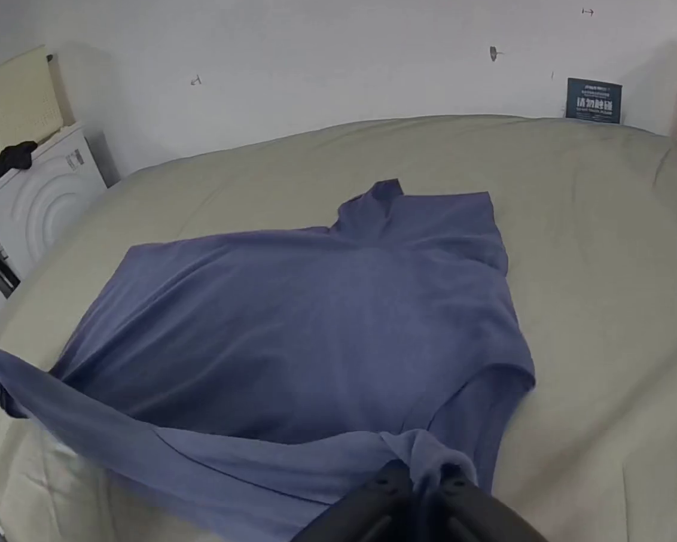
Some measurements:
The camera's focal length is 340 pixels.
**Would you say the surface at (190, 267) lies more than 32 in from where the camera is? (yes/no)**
No.

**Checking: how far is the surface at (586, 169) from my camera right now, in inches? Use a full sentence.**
The surface at (586, 169) is at a depth of 18.3 in.

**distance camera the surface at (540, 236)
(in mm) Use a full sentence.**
In camera coordinates, the surface at (540, 236) has a depth of 352 mm.

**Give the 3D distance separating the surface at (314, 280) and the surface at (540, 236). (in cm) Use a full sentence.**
The actual distance between the surface at (314, 280) and the surface at (540, 236) is close to 26.7 cm.

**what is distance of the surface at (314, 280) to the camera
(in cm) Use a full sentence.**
The depth of the surface at (314, 280) is 37.4 cm.

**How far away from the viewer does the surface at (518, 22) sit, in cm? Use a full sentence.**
The estimated depth of the surface at (518, 22) from the camera is 69.4 cm.

